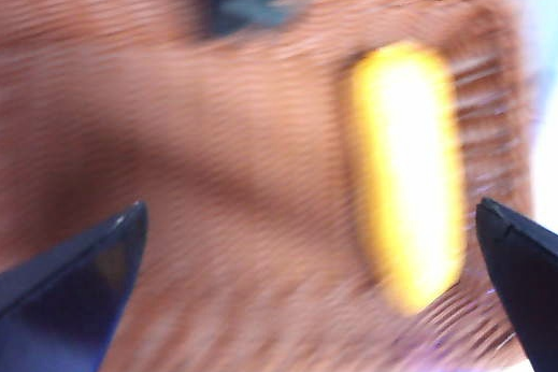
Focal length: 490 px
Mirror this picture across its vertical midline: is the yellow corn cob now right or left of centre? Return JSON.
Answer:
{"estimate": "left"}
Suppose a sheet of paper hides the photo's right half. Would most of the yellow corn cob be hidden? Return JSON.
Answer:
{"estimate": "yes"}
